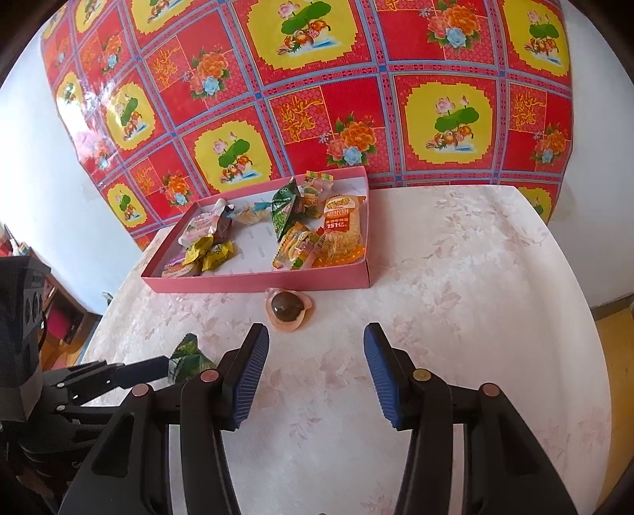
Does the spot at 246,121 lie farther from the camera than the spot at 265,75?
Answer:
yes
what depth is the brown jelly cup at 287,308 at
Tell me briefly.
Answer:
0.192 meters from the camera.
Which sits further from the lens, the spot at 119,188 or the pink box at 253,282? Tell me briefly.
Answer:
I think the spot at 119,188.
I'd like the distance from the camera to the spot at 144,340. Tell me briefly.
Answer:
Estimated at 0.219 meters.
Compute the norm of the vector from the spot at 262,281 to the brown jelly cup at 287,308. Tell me briefly.
Answer:
My estimate is 0.035 meters.
In the actual world, the pink box at 253,282 is how far from the spot at 144,340? Tell me briefly.
Answer:
It's about 0.161 meters.
The spot at 302,276 — depth? Tell me briefly.
Answer:
The camera is 0.196 meters from the spot at 302,276.
